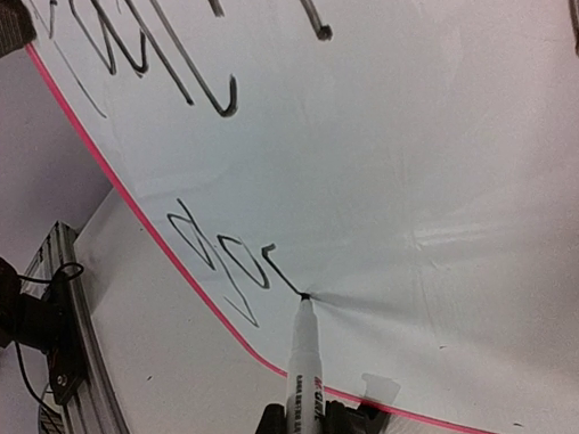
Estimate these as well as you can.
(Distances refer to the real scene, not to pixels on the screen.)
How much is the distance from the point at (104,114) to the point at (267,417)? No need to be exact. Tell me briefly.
11 centimeters or so.
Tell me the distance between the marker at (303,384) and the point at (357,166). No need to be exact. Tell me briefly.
About 6 centimeters.
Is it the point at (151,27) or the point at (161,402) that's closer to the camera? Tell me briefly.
The point at (151,27), I think.
